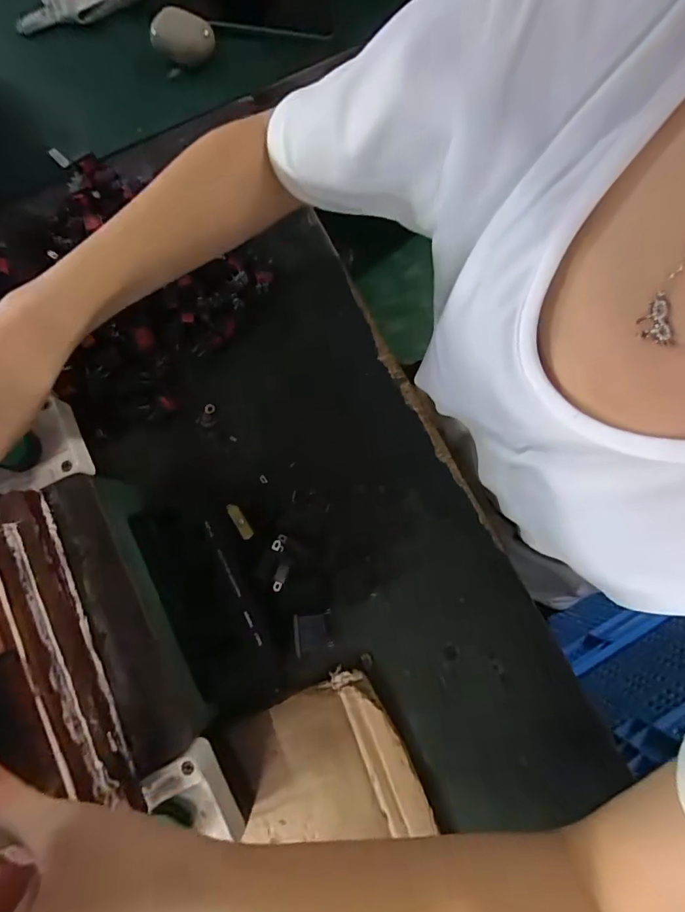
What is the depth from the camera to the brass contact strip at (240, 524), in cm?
34.2
